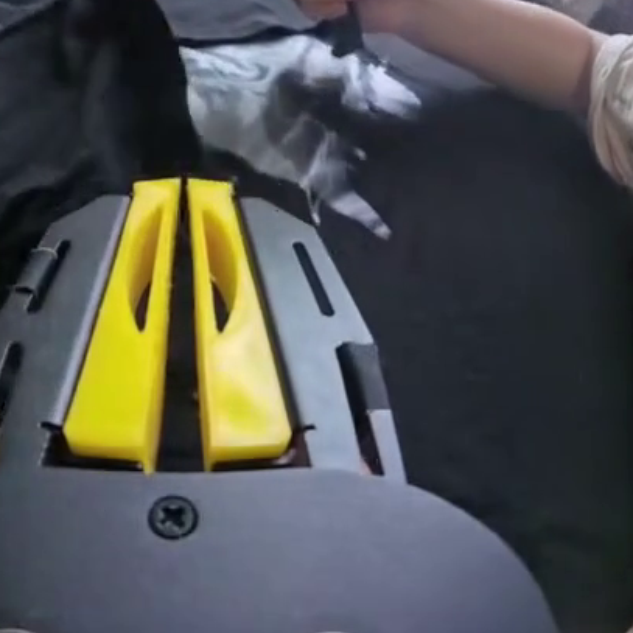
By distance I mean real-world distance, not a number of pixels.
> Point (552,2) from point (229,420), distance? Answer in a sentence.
The estimated distance from point (229,420) to point (552,2) is 92.8cm.
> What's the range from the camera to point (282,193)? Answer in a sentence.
Point (282,193) appears at a camera distance of 30.6cm.
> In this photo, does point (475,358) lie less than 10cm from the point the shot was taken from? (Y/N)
N.
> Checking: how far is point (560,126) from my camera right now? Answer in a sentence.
The depth of point (560,126) is 48.9cm.
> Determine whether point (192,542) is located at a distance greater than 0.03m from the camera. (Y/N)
Y.
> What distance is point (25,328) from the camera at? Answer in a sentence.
From the viewpoint of this photo, point (25,328) is 6.9cm away.
